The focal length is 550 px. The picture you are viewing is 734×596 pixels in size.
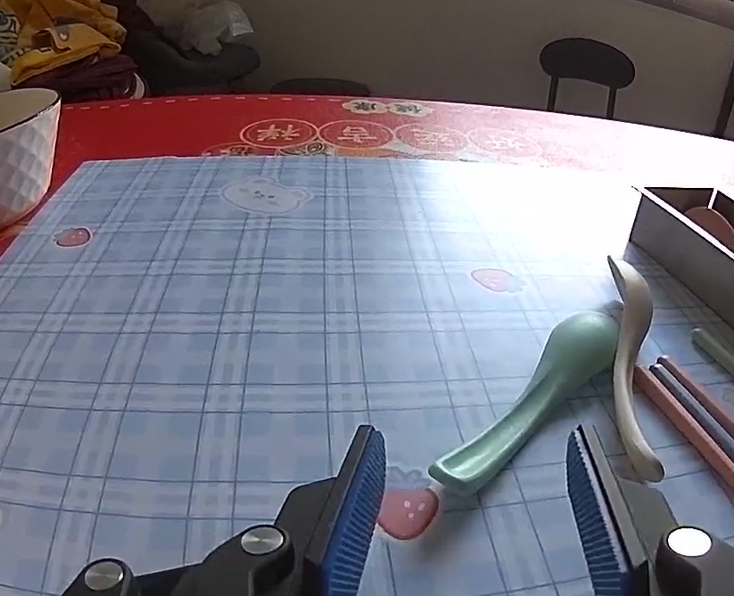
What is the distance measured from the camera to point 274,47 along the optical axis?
1214mm

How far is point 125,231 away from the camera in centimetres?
33.2

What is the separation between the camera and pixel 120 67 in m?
0.75

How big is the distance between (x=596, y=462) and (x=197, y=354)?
0.19 metres

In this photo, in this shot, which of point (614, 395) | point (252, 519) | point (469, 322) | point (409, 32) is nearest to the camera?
point (252, 519)

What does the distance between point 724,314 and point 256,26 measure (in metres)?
1.22

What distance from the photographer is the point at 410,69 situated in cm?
126.7

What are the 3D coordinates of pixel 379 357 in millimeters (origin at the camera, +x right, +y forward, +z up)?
(5, 246, -27)

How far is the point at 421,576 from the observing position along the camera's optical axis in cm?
15.8

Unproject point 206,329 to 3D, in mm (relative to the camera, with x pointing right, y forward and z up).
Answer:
(-78, 257, -15)

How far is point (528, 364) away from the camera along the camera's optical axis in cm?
24.5

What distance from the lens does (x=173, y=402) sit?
217mm

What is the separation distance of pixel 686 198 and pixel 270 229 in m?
0.30

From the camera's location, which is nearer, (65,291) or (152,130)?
(65,291)

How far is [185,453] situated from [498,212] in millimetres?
273

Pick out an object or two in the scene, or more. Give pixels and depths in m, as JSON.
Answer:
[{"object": "red tablecloth", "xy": [138, 133], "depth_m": 0.491}]

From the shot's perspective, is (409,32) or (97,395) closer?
(97,395)

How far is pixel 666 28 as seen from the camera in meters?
1.21
